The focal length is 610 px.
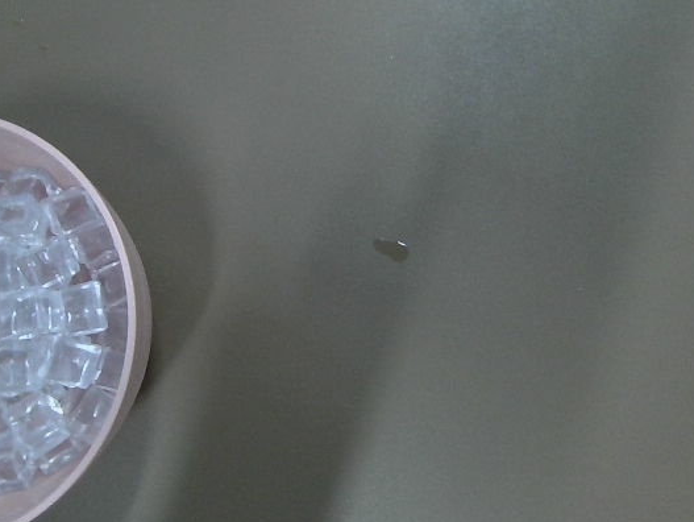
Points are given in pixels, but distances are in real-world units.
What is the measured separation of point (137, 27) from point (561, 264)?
0.296 m

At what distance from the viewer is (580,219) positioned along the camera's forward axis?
35.4cm

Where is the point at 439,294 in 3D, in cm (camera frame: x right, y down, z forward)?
(5.3, 2.0, 35.4)

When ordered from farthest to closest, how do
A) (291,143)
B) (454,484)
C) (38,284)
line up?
(291,143) → (454,484) → (38,284)

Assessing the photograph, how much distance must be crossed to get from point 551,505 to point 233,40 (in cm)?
33.1

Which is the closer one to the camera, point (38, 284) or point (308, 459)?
point (38, 284)

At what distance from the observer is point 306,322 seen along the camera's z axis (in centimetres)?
35.7

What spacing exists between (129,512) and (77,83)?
263mm

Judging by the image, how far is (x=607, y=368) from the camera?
1.129 feet

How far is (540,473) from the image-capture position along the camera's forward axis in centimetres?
34.0

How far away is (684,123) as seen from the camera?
14.01 inches

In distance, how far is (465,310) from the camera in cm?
35.2

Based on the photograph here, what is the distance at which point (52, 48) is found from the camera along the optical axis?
384mm

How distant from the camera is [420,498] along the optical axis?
343 millimetres

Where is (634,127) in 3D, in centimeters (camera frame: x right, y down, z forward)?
(16.6, -7.7, 35.7)

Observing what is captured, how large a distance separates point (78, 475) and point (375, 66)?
0.894 feet

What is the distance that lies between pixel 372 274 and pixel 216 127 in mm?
131

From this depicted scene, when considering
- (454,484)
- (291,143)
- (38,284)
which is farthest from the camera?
(291,143)

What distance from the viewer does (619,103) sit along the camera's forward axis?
0.359 metres

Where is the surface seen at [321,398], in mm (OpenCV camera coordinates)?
(-15, 80, 352)

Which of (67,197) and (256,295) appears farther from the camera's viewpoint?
(256,295)

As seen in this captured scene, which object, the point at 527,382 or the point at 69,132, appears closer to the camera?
the point at 527,382

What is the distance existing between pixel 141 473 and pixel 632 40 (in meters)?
0.385
